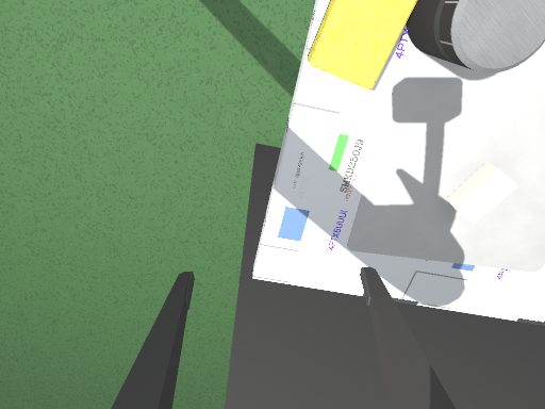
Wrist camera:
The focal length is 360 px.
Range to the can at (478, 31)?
Around 0.259 m.

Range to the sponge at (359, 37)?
Around 0.329 m.

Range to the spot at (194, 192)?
Around 1.365 m.

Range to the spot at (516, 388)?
Around 0.566 m.

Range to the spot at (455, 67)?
Around 0.376 m.

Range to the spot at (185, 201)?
Around 1.385 m.

